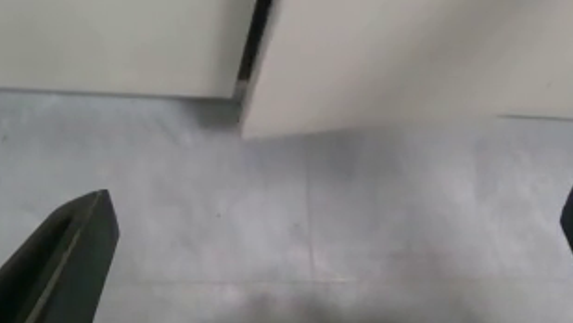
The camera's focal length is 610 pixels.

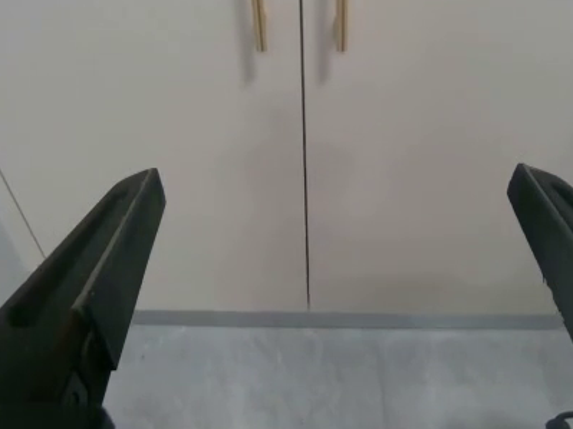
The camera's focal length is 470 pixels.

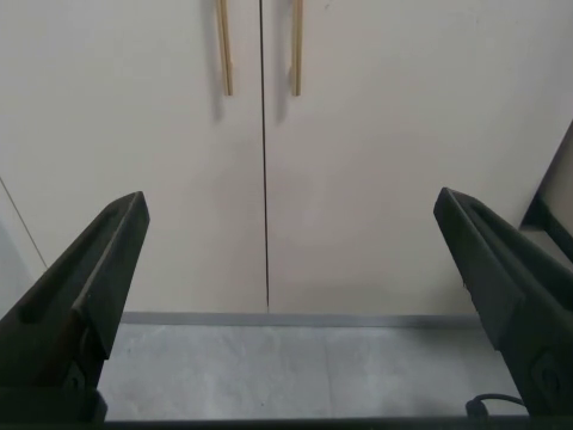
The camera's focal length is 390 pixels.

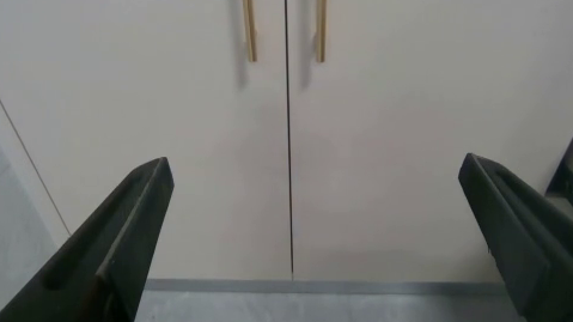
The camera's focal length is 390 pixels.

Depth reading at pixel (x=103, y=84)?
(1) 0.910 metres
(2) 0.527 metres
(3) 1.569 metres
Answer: (2)
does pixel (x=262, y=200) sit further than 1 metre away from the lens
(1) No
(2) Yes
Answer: (1)
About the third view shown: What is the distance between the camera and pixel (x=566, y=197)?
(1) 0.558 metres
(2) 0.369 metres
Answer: (1)
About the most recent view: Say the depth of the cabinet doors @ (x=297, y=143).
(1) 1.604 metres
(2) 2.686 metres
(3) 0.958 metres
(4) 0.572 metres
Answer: (4)
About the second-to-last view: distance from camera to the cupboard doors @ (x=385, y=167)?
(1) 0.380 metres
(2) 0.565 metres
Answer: (2)
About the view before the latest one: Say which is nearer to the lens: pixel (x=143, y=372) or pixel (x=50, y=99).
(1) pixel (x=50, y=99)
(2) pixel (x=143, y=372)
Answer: (1)
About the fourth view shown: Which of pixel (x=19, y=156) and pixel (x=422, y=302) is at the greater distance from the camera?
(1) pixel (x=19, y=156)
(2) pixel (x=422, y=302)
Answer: (2)
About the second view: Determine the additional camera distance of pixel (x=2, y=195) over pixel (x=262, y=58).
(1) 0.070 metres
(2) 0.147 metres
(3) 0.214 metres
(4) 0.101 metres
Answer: (2)
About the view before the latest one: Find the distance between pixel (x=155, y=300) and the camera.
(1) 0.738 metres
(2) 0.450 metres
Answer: (1)
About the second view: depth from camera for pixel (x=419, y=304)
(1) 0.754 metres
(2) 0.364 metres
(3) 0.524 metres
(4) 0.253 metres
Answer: (1)
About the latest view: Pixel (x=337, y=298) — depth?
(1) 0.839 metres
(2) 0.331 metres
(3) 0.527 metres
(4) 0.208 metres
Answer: (1)
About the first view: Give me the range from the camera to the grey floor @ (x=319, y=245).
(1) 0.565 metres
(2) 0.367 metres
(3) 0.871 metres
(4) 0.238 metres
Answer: (3)
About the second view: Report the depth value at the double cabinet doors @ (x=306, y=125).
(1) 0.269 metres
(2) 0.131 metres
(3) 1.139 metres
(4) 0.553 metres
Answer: (4)
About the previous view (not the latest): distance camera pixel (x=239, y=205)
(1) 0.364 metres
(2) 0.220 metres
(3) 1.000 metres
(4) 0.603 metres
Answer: (4)
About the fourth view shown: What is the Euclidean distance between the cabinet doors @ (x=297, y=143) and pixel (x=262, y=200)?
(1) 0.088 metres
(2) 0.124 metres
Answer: (2)
